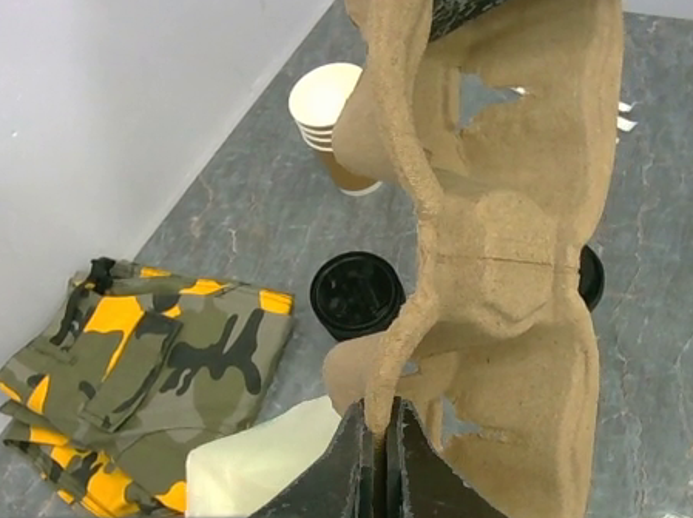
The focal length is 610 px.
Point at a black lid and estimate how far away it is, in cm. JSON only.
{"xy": [355, 292], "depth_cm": 61.6}
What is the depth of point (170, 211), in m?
0.787
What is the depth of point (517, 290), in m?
0.155
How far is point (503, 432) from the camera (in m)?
0.195
